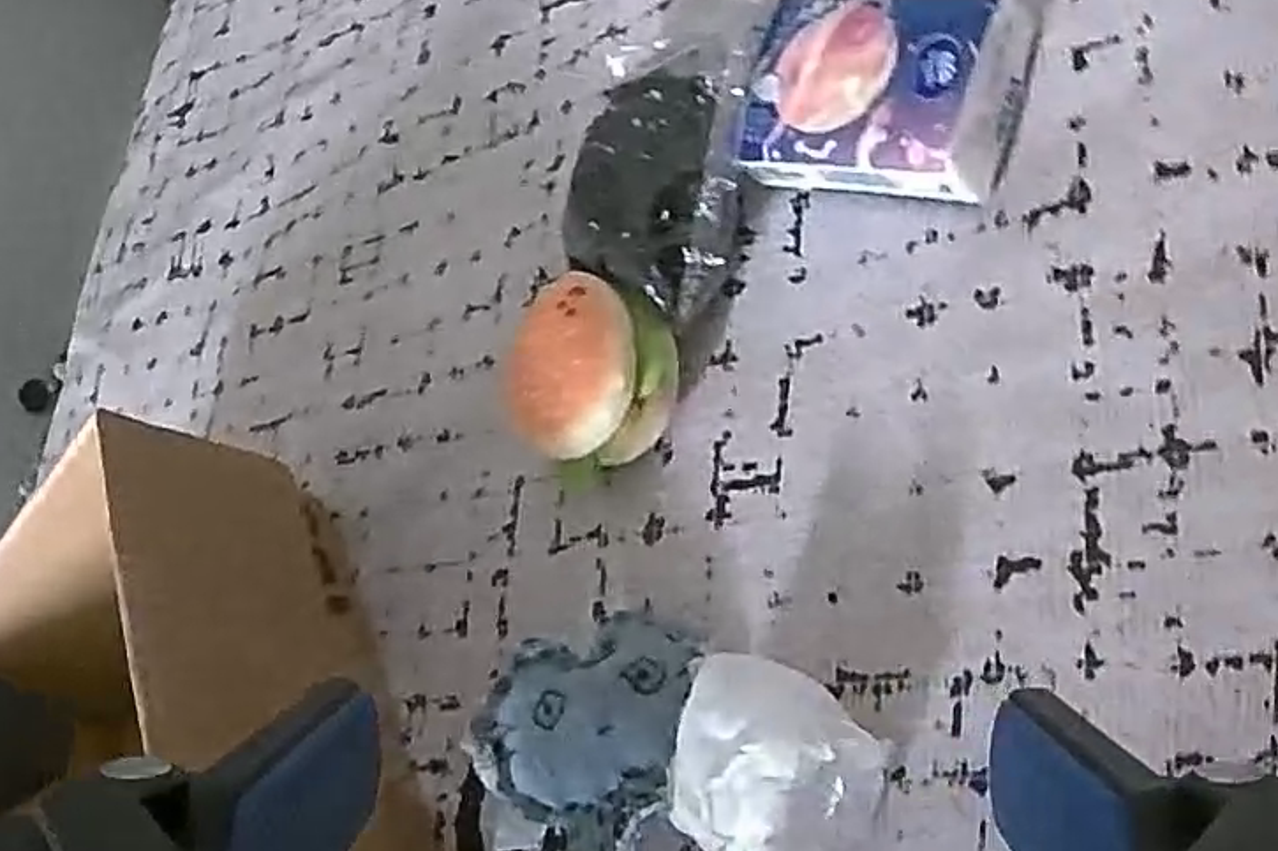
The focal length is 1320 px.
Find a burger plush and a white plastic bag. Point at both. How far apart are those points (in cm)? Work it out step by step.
Burger plush: at (598, 360), depth ~ 33.3 cm
White plastic bag: at (774, 772), depth ~ 25.6 cm
Offset across the image ~ 9.3 cm
Depth offset = 33.3 - 25.6 = 7.7 cm
Total distance = sqrt(offset across the image**2 + depth offset**2) = sqrt(9.3**2 + 7.7**2) = 12.1 cm
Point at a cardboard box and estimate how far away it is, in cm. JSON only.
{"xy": [166, 582], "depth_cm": 35.2}
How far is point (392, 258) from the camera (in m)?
0.480
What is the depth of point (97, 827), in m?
0.082
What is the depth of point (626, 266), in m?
0.344
